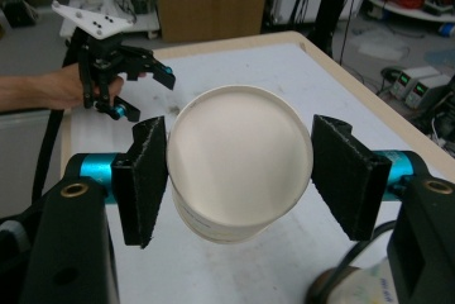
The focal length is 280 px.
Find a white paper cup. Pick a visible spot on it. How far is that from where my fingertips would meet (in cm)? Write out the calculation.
Where the fingertips would meet: at (238, 167), depth ≈ 11.2 cm
White paper cup: at (240, 146), depth ≈ 10.2 cm
Ahead = object depth − fingertip depth = 10.2 − 11.2 = -1.0 cm
Right of the fingertips ≈ 0.0 cm
Down from the fingertips ≈ -0.9 cm
Straight-line distance = √(ahead² + right² + down²) = √((-1.0)² + 0.0² + (-0.9)²) = 1.3 cm
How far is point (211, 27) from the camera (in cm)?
197.3
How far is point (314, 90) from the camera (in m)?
0.533
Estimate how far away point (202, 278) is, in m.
0.290
